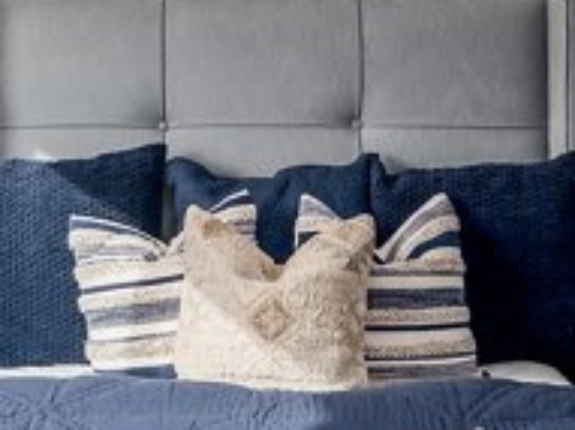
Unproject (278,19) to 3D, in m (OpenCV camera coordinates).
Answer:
(-0.02, -0.52, 3.28)

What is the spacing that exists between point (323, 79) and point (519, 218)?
663 millimetres

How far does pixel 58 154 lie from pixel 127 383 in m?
1.30

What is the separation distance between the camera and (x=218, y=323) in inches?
96.8

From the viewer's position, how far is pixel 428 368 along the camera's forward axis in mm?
2648

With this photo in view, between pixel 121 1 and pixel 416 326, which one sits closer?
pixel 416 326

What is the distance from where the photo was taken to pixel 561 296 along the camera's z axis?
2.96 m

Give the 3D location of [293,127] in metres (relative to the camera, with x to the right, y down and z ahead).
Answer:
(0.02, -0.23, 3.27)

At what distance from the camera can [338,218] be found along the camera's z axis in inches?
114

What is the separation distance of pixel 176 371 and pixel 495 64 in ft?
4.27

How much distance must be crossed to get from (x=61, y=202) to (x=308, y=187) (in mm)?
584

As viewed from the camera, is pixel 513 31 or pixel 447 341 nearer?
pixel 447 341

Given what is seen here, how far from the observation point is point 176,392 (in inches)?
81.1

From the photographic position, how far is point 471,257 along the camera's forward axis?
2.96 meters

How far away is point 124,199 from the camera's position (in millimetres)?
3000

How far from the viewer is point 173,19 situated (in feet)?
10.8

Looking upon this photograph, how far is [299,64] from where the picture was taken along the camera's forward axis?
3.28m

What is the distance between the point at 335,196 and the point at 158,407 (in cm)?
108

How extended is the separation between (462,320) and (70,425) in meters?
1.11

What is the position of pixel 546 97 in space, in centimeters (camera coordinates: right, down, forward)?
(68, -31, 329)
